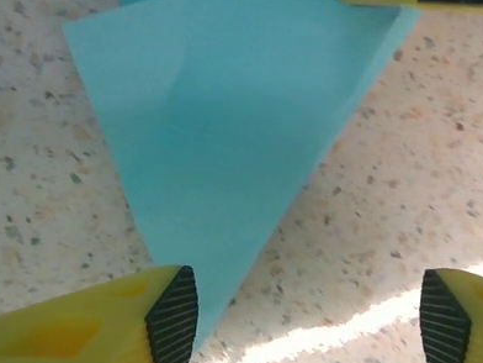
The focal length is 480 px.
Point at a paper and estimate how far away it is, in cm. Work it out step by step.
Position in the image: (226, 80)
Edges: (91, 102), (346, 5)
Size in the image = √((346 − 91)² + (102 − 5)²) = 273 px
Physical size ≈ 7.4 cm
Distance = focal length × physical size ÷ size in the image = 480 × 7.4 ÷ 273 = 13.0 cm
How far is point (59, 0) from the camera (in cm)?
12.7
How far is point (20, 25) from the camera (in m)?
0.12
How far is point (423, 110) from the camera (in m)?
0.14
